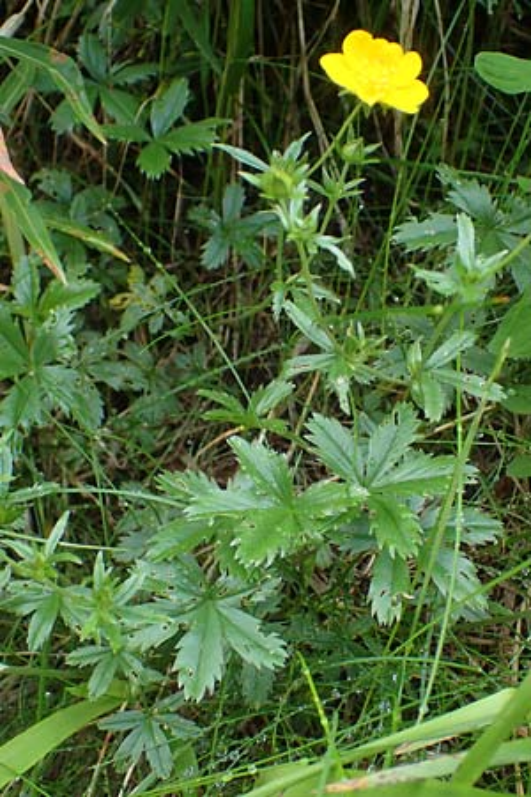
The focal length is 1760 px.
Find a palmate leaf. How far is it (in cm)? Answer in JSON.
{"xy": [216, 640], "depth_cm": 36.4}
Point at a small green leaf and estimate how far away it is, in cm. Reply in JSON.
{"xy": [388, 587], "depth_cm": 36.4}
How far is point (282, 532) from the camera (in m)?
0.353
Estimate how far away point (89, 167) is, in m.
0.515
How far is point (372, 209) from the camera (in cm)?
50.1
